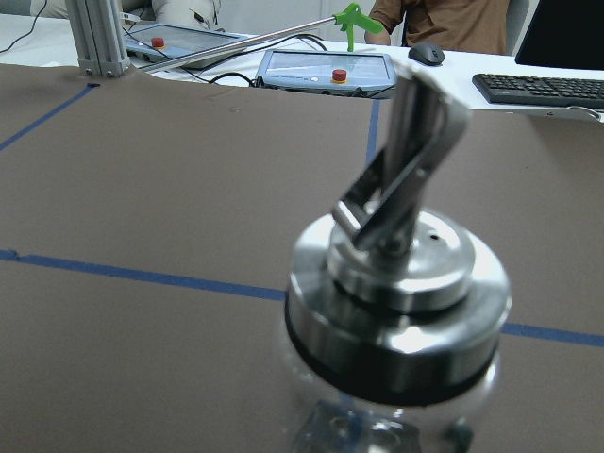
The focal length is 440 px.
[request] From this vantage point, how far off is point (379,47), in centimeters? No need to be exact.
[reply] 118 cm
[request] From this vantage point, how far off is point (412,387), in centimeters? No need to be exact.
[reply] 9 cm
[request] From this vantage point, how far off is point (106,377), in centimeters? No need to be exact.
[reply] 26 cm
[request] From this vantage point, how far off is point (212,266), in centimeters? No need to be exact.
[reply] 34 cm
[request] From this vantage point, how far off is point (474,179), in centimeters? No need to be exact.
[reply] 46 cm
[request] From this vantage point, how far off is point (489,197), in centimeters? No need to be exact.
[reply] 44 cm
